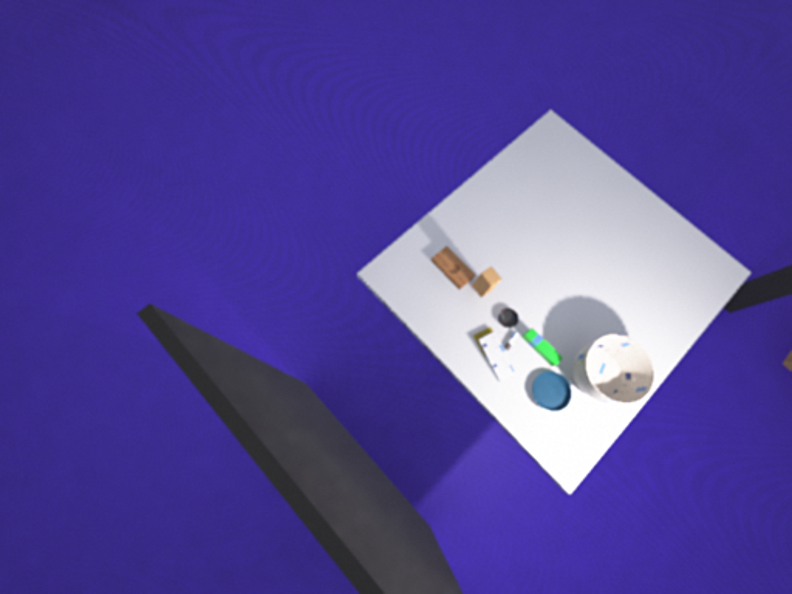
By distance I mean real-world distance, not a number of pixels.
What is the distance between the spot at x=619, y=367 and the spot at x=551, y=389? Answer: 0.18 metres
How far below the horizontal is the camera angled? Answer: 73°
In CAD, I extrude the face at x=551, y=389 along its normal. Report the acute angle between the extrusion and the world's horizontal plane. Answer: 90°
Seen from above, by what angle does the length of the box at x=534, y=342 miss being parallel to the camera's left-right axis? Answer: 47°
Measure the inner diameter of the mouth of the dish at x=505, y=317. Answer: 0.05 metres
